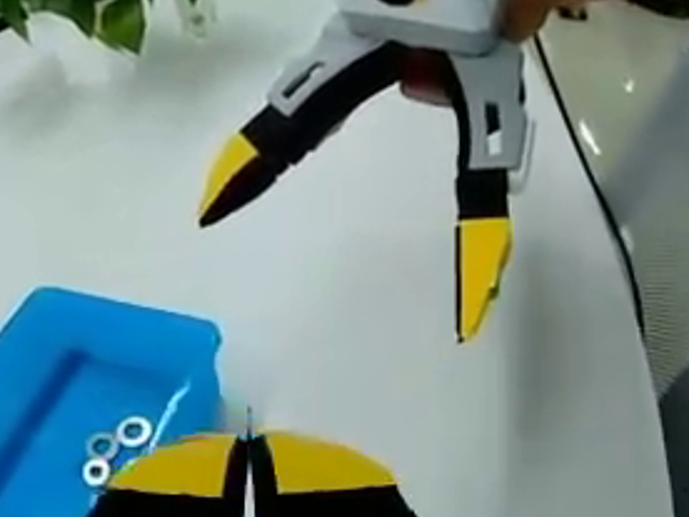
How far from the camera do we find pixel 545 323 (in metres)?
0.332

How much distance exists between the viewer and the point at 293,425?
27.6 centimetres

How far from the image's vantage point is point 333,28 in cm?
25.7

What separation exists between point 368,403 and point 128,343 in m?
0.140

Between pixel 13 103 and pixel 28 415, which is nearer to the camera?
pixel 28 415

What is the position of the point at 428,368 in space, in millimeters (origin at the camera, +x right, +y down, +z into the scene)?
(51, 65, 307)

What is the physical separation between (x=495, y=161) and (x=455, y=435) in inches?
5.77

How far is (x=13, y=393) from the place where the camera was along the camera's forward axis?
0.823 feet

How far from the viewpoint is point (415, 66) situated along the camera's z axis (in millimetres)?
254

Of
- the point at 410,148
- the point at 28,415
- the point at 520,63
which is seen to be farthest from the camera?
the point at 410,148

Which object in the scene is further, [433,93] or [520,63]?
[433,93]

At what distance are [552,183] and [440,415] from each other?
0.273 metres

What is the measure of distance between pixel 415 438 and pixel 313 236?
0.185m

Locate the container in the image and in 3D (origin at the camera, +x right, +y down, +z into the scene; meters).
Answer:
[48, 423], at (-0.164, 0.100, 0.259)

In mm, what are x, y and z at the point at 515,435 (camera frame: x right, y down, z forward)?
(96, 98, 269)

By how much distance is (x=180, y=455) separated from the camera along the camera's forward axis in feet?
0.321

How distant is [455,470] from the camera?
0.255m

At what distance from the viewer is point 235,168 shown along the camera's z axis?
0.814 ft
